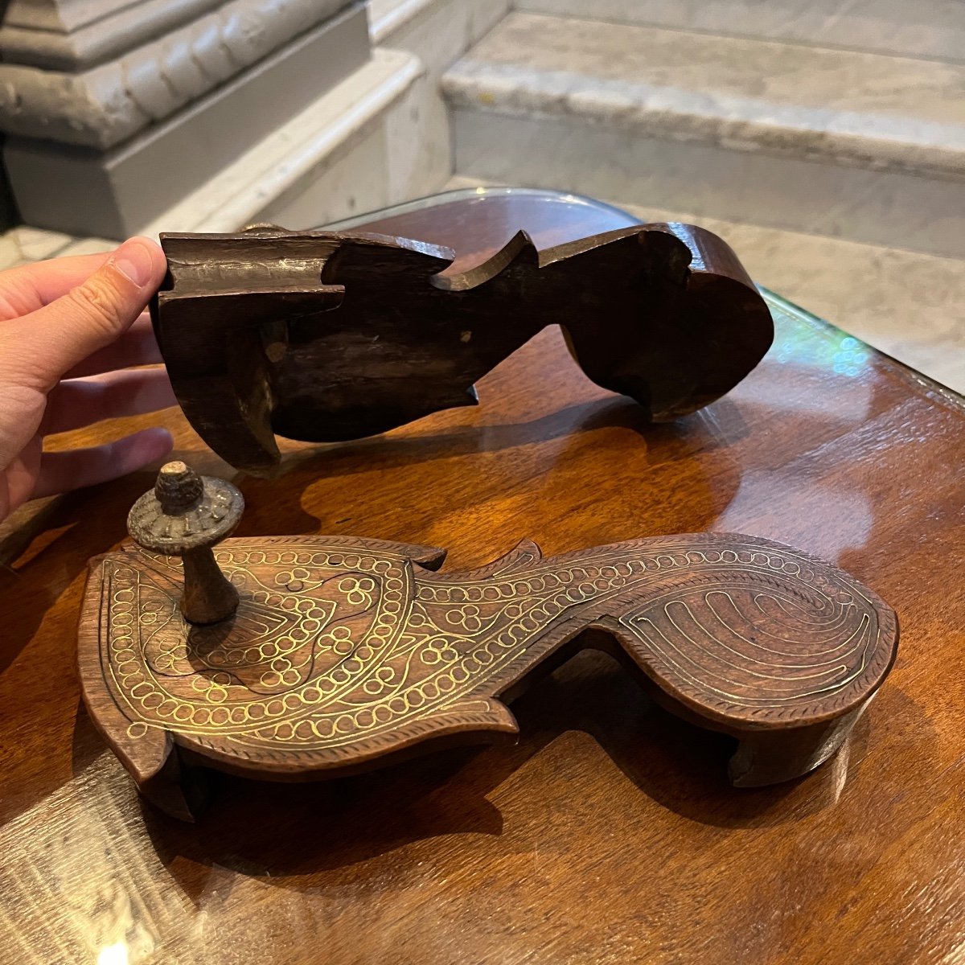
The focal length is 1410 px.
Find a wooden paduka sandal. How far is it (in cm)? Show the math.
Location: (449, 642)
Edges: (79, 642), (896, 642)
Size in the image = 896 - 79 = 817 px
Real size ≈ 24.5 cm
Distance from the camera = focal length × real size / size in the image = 1410 × 24.5 / 817 = 42.3 cm
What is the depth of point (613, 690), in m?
0.45
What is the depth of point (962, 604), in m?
0.48
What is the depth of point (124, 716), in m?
0.40
